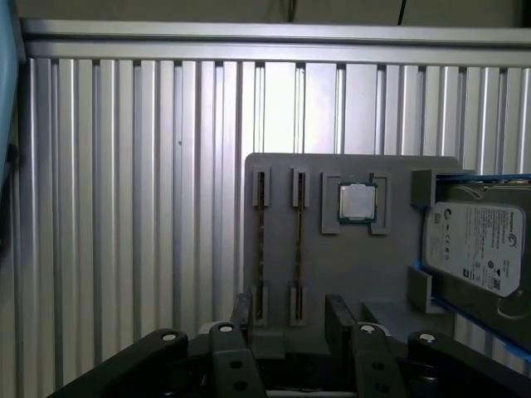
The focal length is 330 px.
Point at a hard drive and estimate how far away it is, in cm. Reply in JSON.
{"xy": [476, 253], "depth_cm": 23.5}
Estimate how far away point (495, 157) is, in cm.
31.8
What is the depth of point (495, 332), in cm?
21.7
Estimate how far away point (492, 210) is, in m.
0.22
